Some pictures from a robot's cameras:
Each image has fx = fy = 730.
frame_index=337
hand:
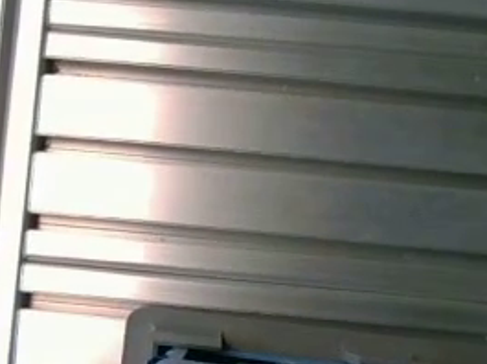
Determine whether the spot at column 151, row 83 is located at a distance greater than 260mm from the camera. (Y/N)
Y
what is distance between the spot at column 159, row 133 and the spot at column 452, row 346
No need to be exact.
They're about 180mm apart.
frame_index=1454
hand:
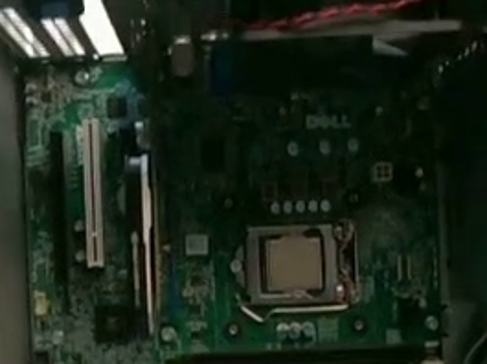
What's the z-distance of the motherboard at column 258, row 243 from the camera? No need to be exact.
The motherboard at column 258, row 243 sits about 430mm away.
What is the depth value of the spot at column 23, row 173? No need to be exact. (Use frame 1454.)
Its depth is about 435mm.
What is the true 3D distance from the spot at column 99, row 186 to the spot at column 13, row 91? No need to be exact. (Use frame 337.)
Estimated: 66mm.
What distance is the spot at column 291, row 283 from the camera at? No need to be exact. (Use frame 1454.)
427mm from the camera.
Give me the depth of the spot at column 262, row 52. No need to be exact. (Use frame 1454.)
The spot at column 262, row 52 sits about 359mm away.
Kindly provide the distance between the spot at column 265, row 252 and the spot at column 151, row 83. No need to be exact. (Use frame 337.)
Around 103mm.
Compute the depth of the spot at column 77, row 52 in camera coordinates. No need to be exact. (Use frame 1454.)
Looks like 422mm.
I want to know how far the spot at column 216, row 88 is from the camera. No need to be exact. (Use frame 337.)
It's roughly 374mm from the lens.
